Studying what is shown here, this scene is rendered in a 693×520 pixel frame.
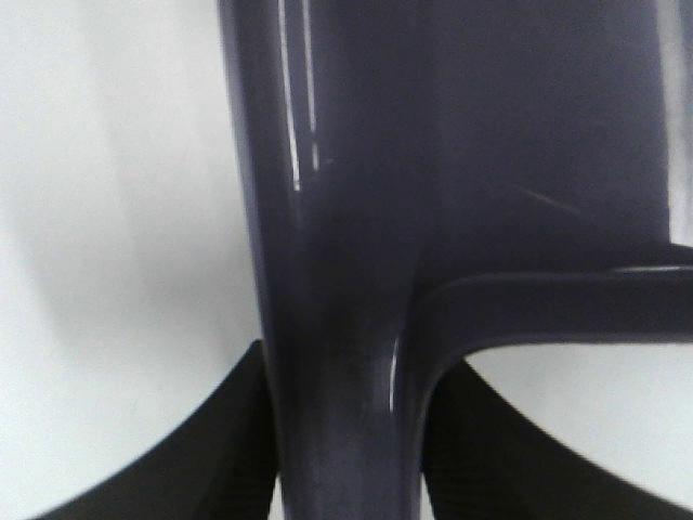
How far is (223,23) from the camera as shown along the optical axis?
9.8 centimetres

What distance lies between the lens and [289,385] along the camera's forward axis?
120mm

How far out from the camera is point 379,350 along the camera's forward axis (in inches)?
4.58

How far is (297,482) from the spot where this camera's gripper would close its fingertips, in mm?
28

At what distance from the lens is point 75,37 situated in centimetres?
9.5

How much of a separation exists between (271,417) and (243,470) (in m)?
0.023

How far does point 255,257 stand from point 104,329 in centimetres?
3.9

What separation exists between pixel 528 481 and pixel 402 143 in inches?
2.38

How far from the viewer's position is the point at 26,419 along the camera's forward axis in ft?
0.432

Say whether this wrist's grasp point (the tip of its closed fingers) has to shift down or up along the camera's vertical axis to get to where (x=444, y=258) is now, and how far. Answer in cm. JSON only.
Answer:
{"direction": "up", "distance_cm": 2.7}

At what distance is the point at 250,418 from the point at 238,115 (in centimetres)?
5.5

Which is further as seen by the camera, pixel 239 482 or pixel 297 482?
pixel 297 482

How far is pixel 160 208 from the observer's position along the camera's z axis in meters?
0.108

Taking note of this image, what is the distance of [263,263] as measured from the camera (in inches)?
4.41

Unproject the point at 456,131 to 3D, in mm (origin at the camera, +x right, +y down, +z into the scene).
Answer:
(21, -20, 100)

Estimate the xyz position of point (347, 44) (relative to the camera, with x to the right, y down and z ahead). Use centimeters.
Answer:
(0.0, -3.4, 9.6)

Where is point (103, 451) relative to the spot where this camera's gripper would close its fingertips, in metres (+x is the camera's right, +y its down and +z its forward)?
(-0.060, 0.022, 0.014)

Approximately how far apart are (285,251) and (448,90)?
45 mm

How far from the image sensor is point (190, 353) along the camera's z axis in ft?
0.397

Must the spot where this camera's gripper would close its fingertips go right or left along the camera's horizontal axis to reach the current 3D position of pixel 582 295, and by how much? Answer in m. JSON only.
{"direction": "right", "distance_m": 0.048}

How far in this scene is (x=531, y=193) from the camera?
103 mm

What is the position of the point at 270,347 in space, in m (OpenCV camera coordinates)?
(-0.016, 0.024, 0.114)

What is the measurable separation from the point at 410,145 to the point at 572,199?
0.107ft

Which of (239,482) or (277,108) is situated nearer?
(239,482)

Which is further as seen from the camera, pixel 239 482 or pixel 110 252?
pixel 110 252
